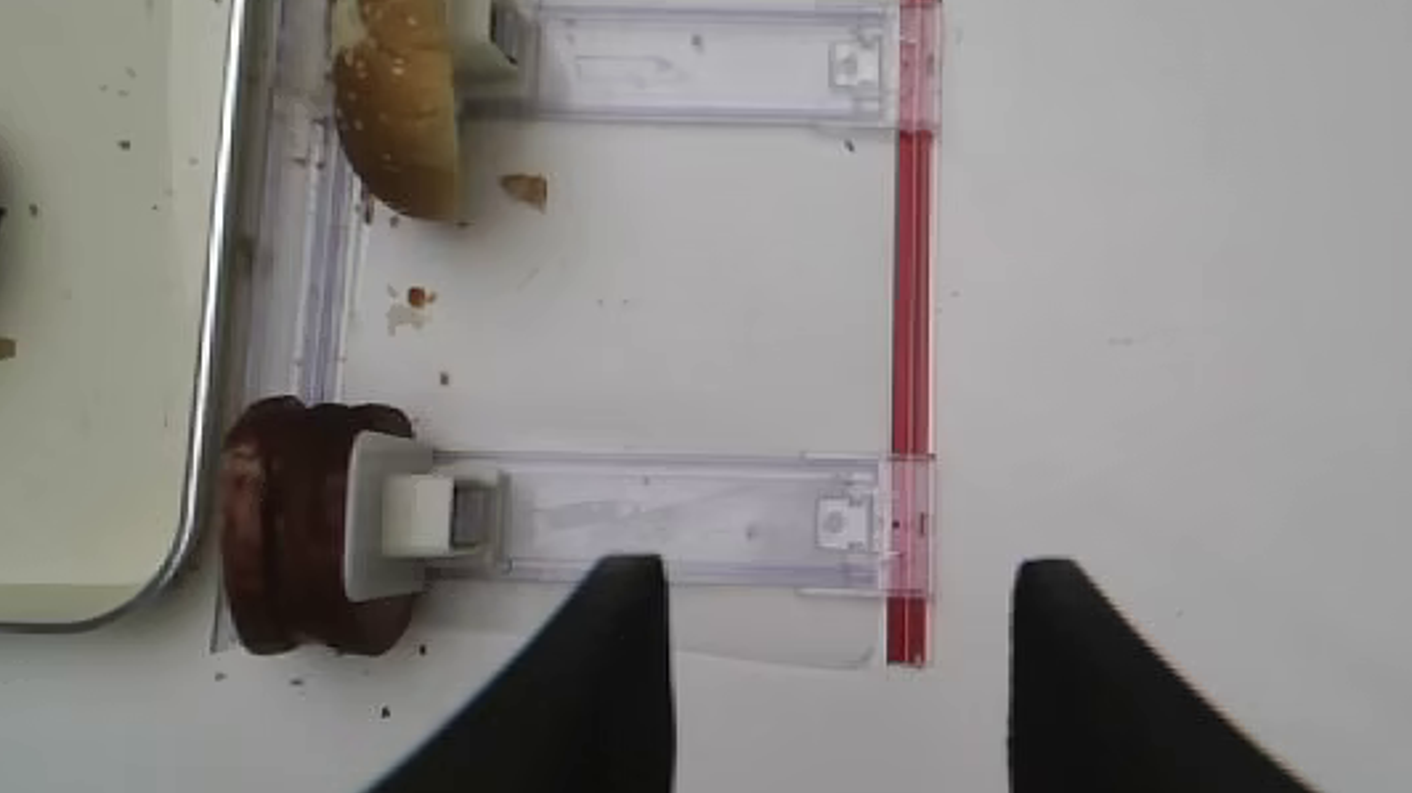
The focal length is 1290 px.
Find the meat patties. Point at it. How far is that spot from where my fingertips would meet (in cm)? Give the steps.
Where the fingertips would meet: pixel (841, 660), depth ≈ 11.9 cm
Meat patties: pixel (293, 529), depth ≈ 29.9 cm
Forward = object depth - fingertip depth = 29.9 - 11.9 = 18.0 cm
Right of the fingertips ≈ -12.6 cm
Down from the fingertips ≈ 1.9 cm
Distance = √(forward² + right² + down²) = √(18.0² + (-12.6)² + 1.9²) = 22.1 cm
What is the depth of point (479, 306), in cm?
36.4
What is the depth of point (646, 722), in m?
0.11
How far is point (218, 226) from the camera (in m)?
0.35
